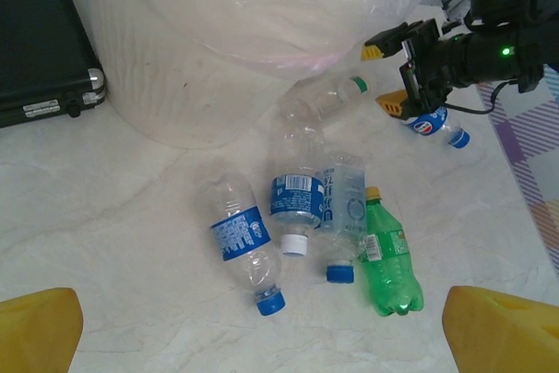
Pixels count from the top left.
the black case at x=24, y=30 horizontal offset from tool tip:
Left by 23.5 cm
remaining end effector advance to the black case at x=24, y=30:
31.7 cm
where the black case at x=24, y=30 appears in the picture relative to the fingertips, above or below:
Above
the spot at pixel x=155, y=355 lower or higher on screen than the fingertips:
Lower
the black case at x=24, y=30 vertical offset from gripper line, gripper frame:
Up by 4.0 cm
